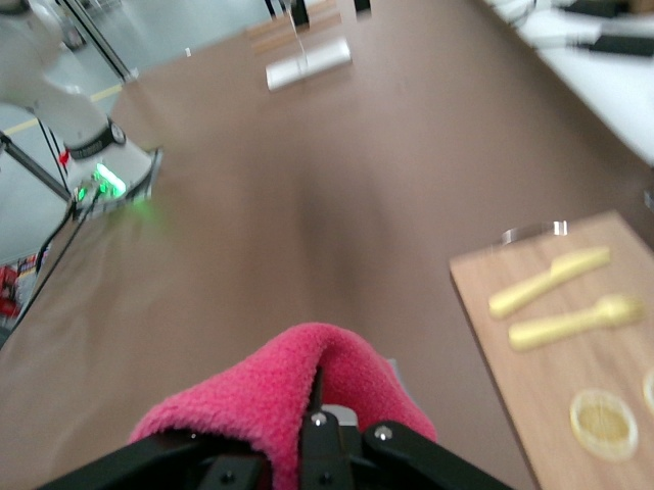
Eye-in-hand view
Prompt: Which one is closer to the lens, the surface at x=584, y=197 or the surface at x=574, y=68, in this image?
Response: Closer: the surface at x=584, y=197

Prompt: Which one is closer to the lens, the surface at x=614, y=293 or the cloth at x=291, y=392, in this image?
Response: Closer: the cloth at x=291, y=392

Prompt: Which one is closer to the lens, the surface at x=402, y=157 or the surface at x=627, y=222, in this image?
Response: Closer: the surface at x=627, y=222

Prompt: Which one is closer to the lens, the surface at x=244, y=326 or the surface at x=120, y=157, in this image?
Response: Closer: the surface at x=244, y=326

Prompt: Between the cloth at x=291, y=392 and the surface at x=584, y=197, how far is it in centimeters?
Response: Roughly 63 centimeters.

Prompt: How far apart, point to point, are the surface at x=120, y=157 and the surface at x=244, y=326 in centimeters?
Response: Somewhere around 57 centimeters.

